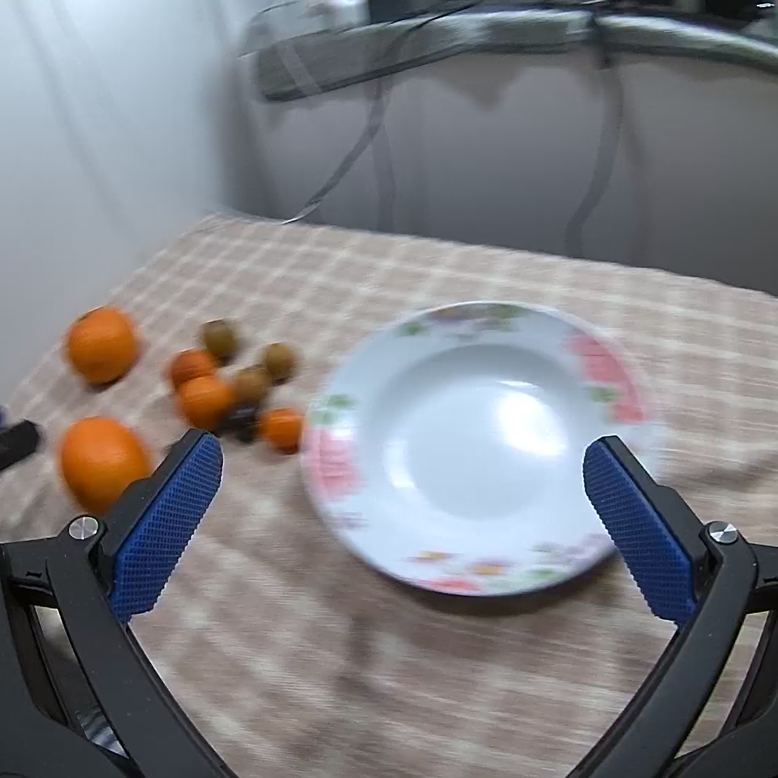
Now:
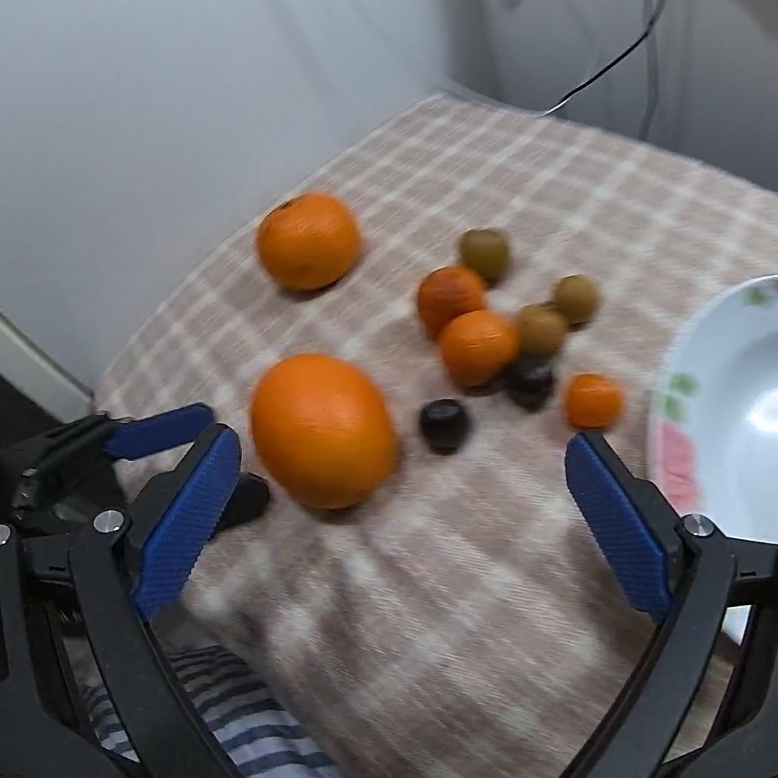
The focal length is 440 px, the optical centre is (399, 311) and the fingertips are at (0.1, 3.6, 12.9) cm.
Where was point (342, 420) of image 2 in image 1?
[108, 454]
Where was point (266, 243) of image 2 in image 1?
[70, 348]
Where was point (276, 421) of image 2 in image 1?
[71, 462]
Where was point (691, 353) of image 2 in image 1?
[349, 379]
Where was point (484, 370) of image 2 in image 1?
[203, 416]
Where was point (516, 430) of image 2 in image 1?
[235, 457]
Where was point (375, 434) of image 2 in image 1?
[136, 468]
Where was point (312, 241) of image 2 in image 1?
[99, 342]
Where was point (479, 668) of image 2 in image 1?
[229, 630]
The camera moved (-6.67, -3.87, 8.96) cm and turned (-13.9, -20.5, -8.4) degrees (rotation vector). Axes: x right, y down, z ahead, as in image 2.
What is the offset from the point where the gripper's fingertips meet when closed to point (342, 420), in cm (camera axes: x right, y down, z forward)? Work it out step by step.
Same point in image 1: (108, 454)
Lens distortion: too large to triangulate
Estimated depth: about 16.9 cm
Right of the camera = (x - centre x) * depth / focal length = (342 - 399) * 16.9 / 440 = -2.2 cm
Down from the camera = (y - centre y) * depth / focal length = (420 - 311) * 16.9 / 440 = 4.2 cm
From the fingertips = (right, down, depth) - fingertips = (-2.2, 4.2, 16.9) - (0.1, 3.6, 12.9) = (-2.3, 0.6, 4.0) cm
Between the fingers? no
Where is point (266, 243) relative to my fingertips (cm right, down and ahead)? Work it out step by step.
Same point in image 1: (70, 348)
Lens distortion: too large to triangulate
Estimated depth: about 28.0 cm
Right of the camera: about -8.8 cm
Down from the camera: about -4.5 cm
From the fingertips = (right, down, depth) - fingertips = (-8.8, -4.5, 28.0) - (0.1, 3.6, 12.9) = (-8.9, -8.1, 15.1) cm
Between the fingers? no
